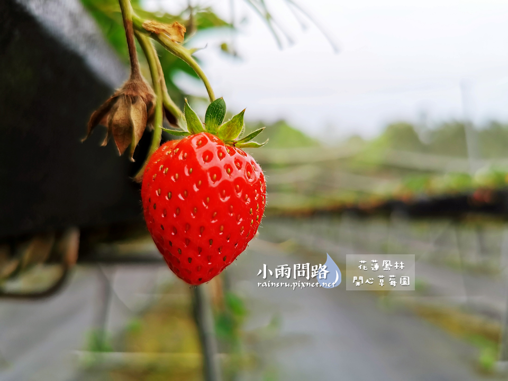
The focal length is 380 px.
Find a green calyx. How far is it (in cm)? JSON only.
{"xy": [218, 126], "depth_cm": 10.1}
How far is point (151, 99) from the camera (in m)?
0.084
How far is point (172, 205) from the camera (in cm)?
9.8
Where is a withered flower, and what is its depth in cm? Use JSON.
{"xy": [126, 106], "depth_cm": 8.2}
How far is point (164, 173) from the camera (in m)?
0.100
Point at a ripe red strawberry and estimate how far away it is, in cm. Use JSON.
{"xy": [203, 199], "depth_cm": 10.0}
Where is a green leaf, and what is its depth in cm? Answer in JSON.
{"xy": [192, 120], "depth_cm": 10.1}
